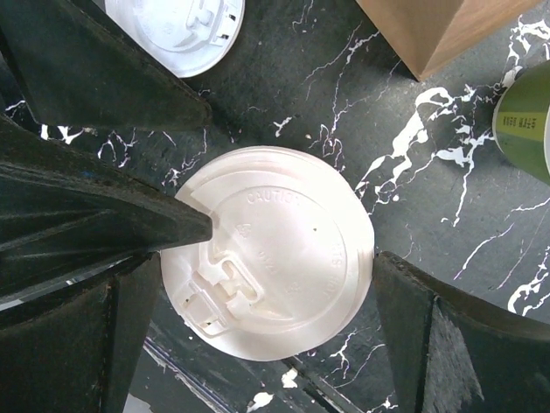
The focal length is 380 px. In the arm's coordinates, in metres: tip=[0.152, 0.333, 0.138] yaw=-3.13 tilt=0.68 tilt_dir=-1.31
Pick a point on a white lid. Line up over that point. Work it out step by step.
White lid: at (266, 286)
Where the gripper would land: (264, 258)
Error right in the picture ≈ 0.002 m
Error up in the picture ≈ -0.011 m
Picture right, in the arm's axes = (cos(yaw), sin(yaw)) = (cos(-3.13), sin(-3.13)) = (-1.000, -0.012)
Picture up, in the arm's axes = (-sin(yaw), cos(yaw)) = (0.012, -1.000)
Move = error right · picture right + error up · picture up = 0.002 · (-1.000, -0.012) + (-0.011) · (0.012, -1.000) = (-0.002, 0.011) m
Target = tip + move = (0.152, 0.333) + (-0.002, 0.011) = (0.150, 0.344) m
Length of the move = √((-0.002)² + 0.011²) = 0.011 m
Already lined up (within 0.02 m)? 0.011 < 0.02, so yes
